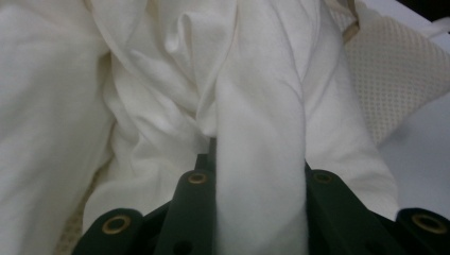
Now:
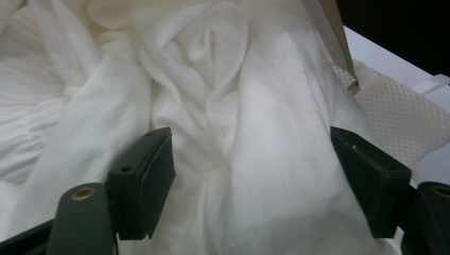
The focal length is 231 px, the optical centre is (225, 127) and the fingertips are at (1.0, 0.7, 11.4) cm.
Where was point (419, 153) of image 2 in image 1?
[417, 103]
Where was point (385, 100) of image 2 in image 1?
[388, 42]
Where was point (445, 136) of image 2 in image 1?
[447, 84]
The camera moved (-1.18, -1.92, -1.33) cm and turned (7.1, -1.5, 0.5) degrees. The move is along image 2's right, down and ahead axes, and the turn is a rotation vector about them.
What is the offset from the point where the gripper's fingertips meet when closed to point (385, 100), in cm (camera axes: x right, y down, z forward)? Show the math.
Match in image 1: (388, 42)
Lens distortion: small
Corrected for the turn = (388, 42) rotated by (-7.1, 1.5, -0.5) degrees = (390, 71)
Parallax in y = 71 − 100 = -29 px
Pixels from centre = 71 − 127 = -56 px
Depth = (focal length × move down − pixels from centre × move ahead) / parallax = (231 × (-1.92) − (-56) × (-1.33)) / (-29) = (-443.52 − 74.48) / (-29) = -518 / (-29) = 17.9 cm
Right of the camera ≈ 12.6 cm
Down from the camera ≈ -2.1 cm
Offset = (right, down, depth) − fingertips = (12.6, -2.1, 17.9) − (1.0, 0.7, 11.4) = (11.6, -2.8, 6.5) cm
Would the fingertips close on that exact spot? no
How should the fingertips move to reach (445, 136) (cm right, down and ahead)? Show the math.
Match in image 1: (447, 84)
Lens distortion: small
Corrected for the turn = (447, 84) rotated by (-7.1, 1.5, -0.5) degrees = (455, 110)
Parallax in y = 110 − 136 = -26 px
Pixels from centre = 110 − 127 = -17 px
Depth = (focal length × move down − pixels from centre × move ahead) / parallax = (231 × (-1.92) − (-17) × (-1.33)) / (-26) = (-443.52 − 22.61) / (-26) = -466.13 / (-26) = 17.9 cm
Right of the camera ≈ 17.2 cm
Down from the camera ≈ 0.7 cm
Offset = (right, down, depth) − fingertips = (17.2, 0.7, 17.9) − (1.0, 0.7, 11.4) = (16.2, 0.0, 6.5) cm
Would the fingertips close on that exact spot? no
